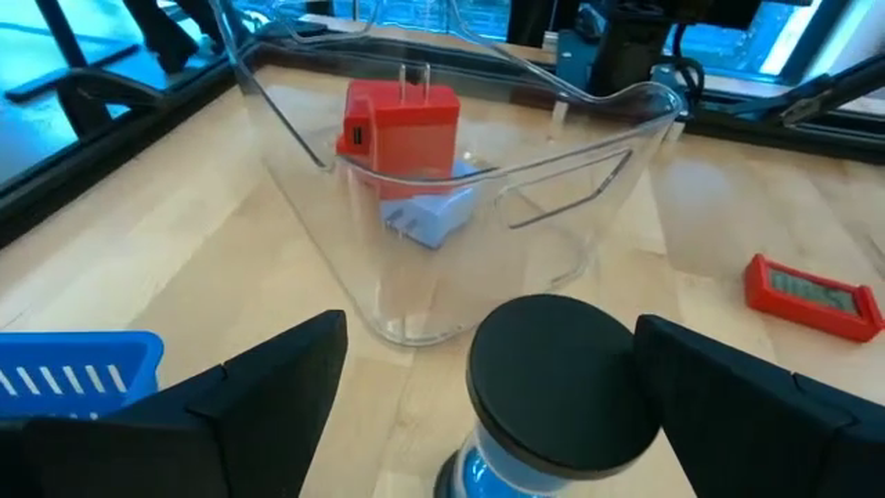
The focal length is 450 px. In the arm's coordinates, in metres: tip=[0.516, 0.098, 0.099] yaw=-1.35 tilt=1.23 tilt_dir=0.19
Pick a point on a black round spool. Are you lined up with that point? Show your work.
Black round spool: pixel (555, 389)
Where the gripper would land, going straight down: (487, 331)
Gap right in the image ≈ 0.014 m
Gap up in the image ≈ -0.015 m
Image right, in the arm's axes = (cos(yaw), sin(yaw)) = (cos(-1.35), sin(-1.35)) = (0.219, -0.976)
Image up, in the arm's axes = (-sin(yaw), cos(yaw)) = (0.976, 0.219)
Move = gap right × image right + gap up × image up = 0.014 × (0.219, -0.976) + (-0.015) × (0.976, 0.219) = (-0.012, -0.017) m
Target = tip + move = (0.516, 0.098) + (-0.012, -0.017) = (0.504, 0.081) m
Distance to move = √((-0.012)² + (-0.017)²) = 0.021 m
Lined up (within 0.02 m)? 0.021 ≥ 0.02, so no
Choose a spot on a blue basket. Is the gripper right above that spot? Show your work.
Blue basket: pixel (75, 374)
Where the gripper would land, going straight down: (487, 331)
Gap right in the image ≈ -0.134 m
Gap up in the image ≈ 0.019 m (as if seen from straight overhead; perspective puts the point's pixel below the landing spot)
Image right, in the arm's axes = (cos(yaw), sin(yaw)) = (cos(-1.35), sin(-1.35)) = (0.219, -0.976)
Image up, in the arm's axes = (-sin(yaw), cos(yaw)) = (0.976, 0.219)
Move = gap right × image right + gap up × image up = -0.134 × (0.219, -0.976) + 0.019 × (0.976, 0.219) = (-0.011, 0.135) m
Target = tip + move = (0.516, 0.098) + (-0.011, 0.135) = (0.505, 0.233) m
Distance to move = √((-0.011)² + 0.135²) = 0.135 m
Lined up (within 0.02 m)? 0.135 ≥ 0.02, so no
